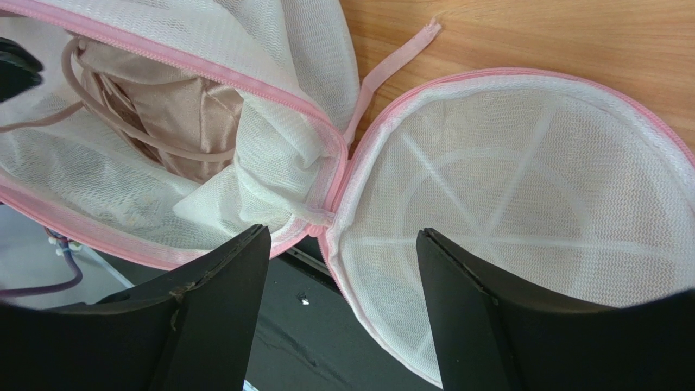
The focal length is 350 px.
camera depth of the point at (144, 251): 20.9 cm
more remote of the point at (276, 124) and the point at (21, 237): the point at (21, 237)
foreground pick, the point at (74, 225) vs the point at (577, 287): the point at (577, 287)
